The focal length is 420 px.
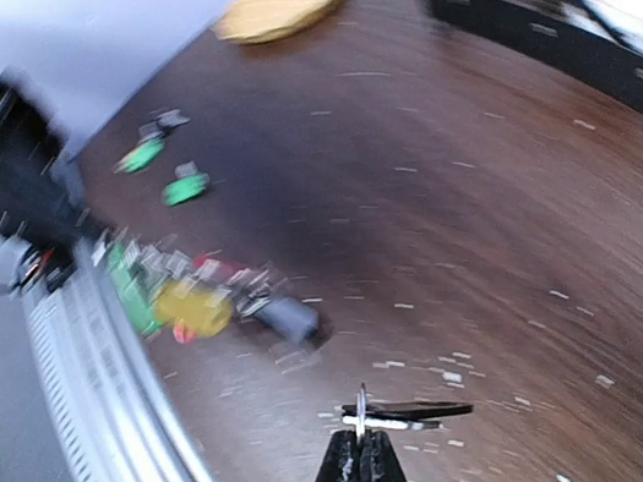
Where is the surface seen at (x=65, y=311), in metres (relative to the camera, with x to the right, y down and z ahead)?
(-0.312, 0.087, 0.438)

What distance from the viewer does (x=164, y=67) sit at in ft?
1.973

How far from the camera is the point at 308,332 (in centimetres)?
30.0

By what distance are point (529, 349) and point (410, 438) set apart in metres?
0.096

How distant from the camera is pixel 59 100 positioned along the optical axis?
23.25 inches

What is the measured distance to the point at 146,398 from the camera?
342 millimetres

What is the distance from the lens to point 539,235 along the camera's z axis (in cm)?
26.7

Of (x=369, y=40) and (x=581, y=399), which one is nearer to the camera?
(x=581, y=399)

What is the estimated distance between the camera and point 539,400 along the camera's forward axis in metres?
0.223

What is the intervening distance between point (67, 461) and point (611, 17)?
0.635 meters

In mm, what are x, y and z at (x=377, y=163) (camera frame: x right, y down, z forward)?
(48, -67, 350)

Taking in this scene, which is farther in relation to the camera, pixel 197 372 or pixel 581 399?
pixel 197 372

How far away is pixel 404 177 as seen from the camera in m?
0.333

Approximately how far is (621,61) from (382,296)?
0.254 meters

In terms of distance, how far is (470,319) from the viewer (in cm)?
26.4

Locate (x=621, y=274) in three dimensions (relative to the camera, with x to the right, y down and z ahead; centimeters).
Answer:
(20.2, 2.5, 23.1)

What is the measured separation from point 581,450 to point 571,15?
32.0cm

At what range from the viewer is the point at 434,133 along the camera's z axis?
0.341m

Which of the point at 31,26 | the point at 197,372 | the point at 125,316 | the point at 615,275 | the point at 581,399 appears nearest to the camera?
the point at 581,399

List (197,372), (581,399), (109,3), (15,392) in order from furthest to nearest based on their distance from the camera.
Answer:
(109,3)
(15,392)
(197,372)
(581,399)

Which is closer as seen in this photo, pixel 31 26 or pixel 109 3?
pixel 31 26

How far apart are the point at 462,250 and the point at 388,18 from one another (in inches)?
12.16

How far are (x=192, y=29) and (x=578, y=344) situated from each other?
0.749 m
